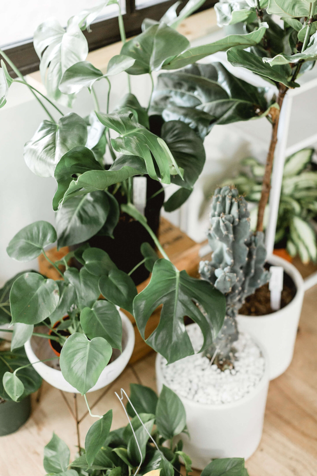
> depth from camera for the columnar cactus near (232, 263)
Close to 114.9cm.
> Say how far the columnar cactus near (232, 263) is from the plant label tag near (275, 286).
It's about 20.7cm.
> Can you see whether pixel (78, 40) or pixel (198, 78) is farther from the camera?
Pixel (198, 78), I'd say.
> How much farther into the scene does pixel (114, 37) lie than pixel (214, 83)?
My estimate is 19.1cm.
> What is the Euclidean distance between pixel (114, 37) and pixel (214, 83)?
29.4cm or so.
